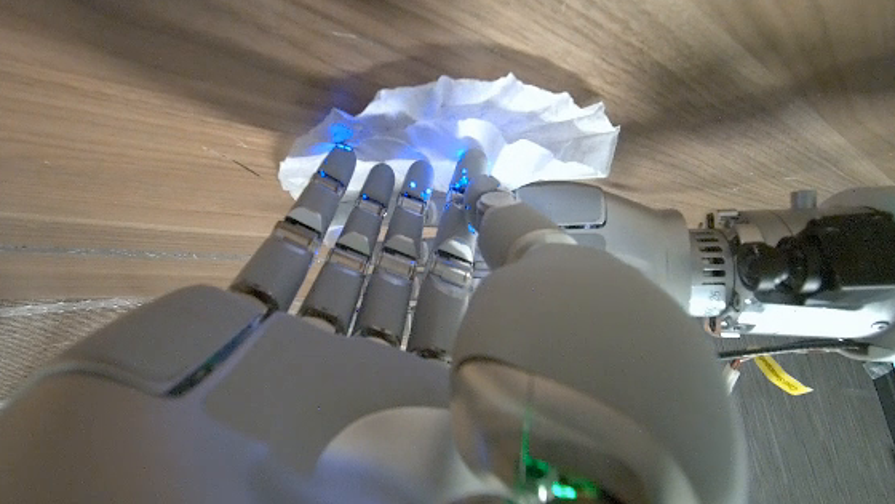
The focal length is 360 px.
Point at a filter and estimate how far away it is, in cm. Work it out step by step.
Location: (528, 122)
Edges: (296, 140), (614, 126)
Apparent span = √((614 − 296)² + (140 − 126)²) = 318 px
Actual span ≈ 15.0 cm
Depth = focal length × actual span ÷ apparent span = 360 × 15.0 ÷ 318 = 17.0 cm
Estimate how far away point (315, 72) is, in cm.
14.0
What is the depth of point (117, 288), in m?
0.47
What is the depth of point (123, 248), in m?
0.32
